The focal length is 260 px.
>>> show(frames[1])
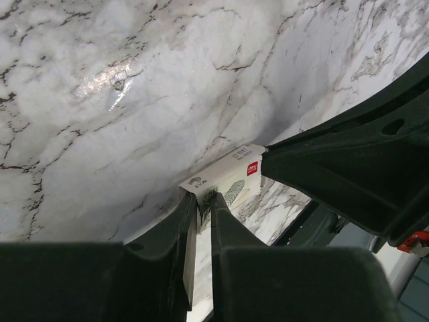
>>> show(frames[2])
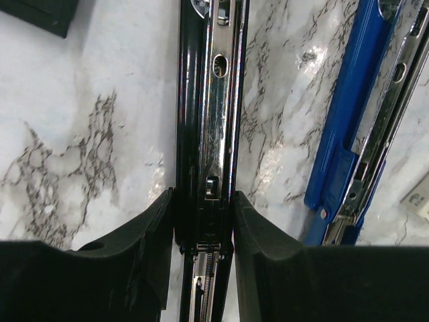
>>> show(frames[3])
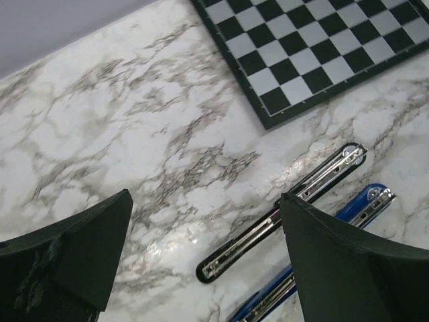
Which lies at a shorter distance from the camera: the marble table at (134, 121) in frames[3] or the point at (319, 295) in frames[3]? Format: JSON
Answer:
{"answer": "point at (319, 295) in frames[3]"}
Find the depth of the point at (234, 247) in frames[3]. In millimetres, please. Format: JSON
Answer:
{"answer_mm": 340}
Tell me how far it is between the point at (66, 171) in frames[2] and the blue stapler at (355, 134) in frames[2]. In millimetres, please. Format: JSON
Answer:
{"answer_mm": 180}
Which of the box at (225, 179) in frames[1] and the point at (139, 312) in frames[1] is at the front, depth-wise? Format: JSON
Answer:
{"answer": "point at (139, 312) in frames[1]"}
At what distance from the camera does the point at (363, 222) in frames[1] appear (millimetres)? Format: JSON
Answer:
{"answer_mm": 147}
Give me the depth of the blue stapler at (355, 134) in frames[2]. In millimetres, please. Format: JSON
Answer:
{"answer_mm": 150}
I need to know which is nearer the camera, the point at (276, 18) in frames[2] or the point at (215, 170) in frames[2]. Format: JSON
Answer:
{"answer": "point at (215, 170) in frames[2]"}
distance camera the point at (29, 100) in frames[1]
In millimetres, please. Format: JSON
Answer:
{"answer_mm": 85}
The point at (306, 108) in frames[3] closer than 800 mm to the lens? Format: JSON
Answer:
{"answer": true}
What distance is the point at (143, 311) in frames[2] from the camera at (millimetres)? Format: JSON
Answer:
{"answer_mm": 80}
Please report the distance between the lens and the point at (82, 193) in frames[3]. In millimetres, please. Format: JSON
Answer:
{"answer_mm": 389}
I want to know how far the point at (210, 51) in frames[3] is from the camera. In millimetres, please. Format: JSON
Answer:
{"answer_mm": 431}
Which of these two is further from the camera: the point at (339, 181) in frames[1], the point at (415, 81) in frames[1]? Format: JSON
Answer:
{"answer": "point at (339, 181) in frames[1]"}
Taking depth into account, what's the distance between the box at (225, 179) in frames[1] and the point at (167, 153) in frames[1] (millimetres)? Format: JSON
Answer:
{"answer_mm": 37}
